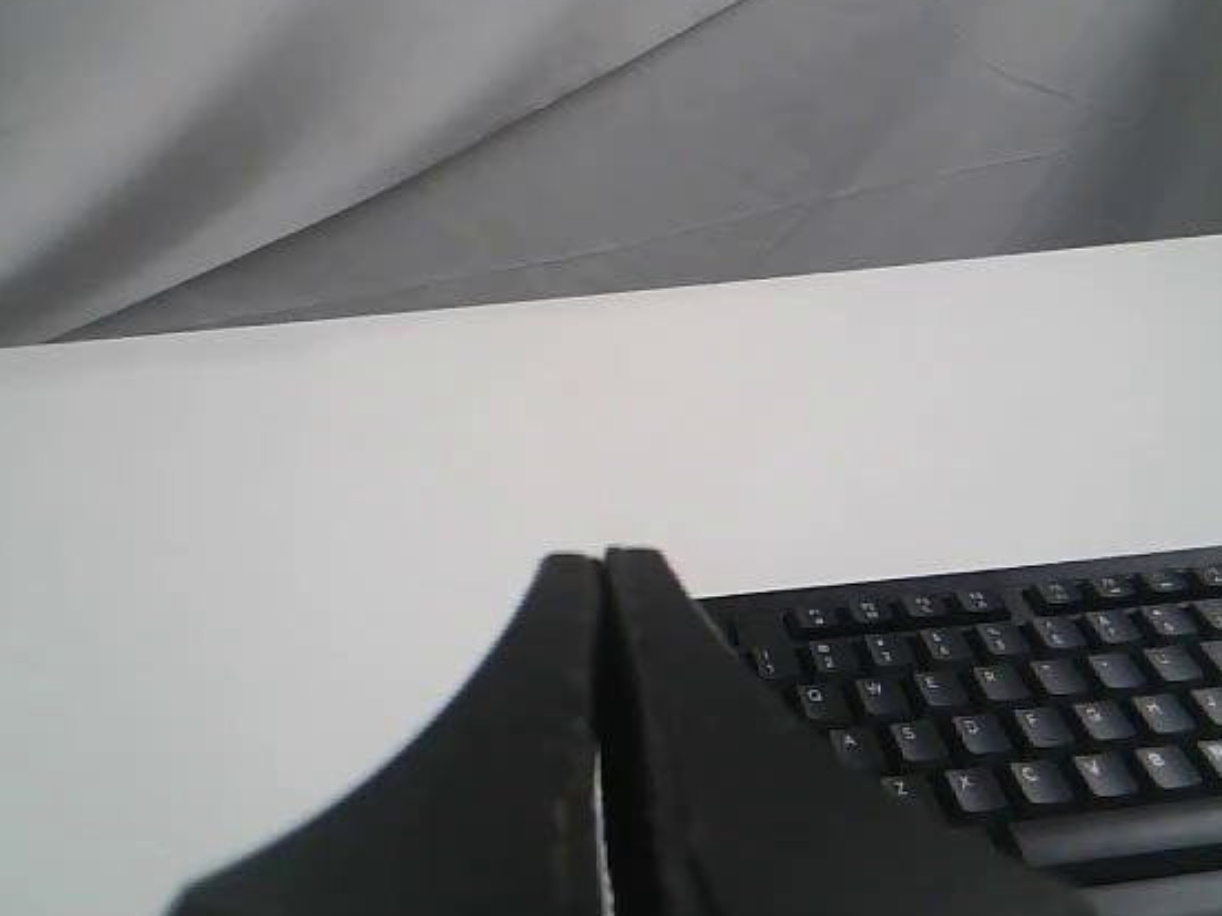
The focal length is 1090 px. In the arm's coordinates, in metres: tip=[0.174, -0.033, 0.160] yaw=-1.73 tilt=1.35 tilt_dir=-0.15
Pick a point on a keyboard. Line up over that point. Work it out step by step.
Keyboard: at (1092, 715)
Where the gripper would land: below the picture
Error right in the picture ≈ 0.146 m
Error up in the picture ≈ 0.143 m
Picture right, in the arm's axes = (cos(yaw), sin(yaw)) = (cos(-1.73), sin(-1.73)) = (-0.159, -0.987)
Picture up, in the arm's axes = (-sin(yaw), cos(yaw)) = (0.987, -0.159)
Move = error right × picture right + error up × picture up = 0.146 × (-0.159, -0.987) + 0.143 × (0.987, -0.159) = (0.118, -0.167) m
Goal = tip + move = (0.174, -0.033) + (0.118, -0.167) = (0.292, -0.200) m
Distance to move = √(0.118² + (-0.167)²) = 0.204 m
Lined up to begin with (within 0.02 m)? 0.204 ≥ 0.02, so no
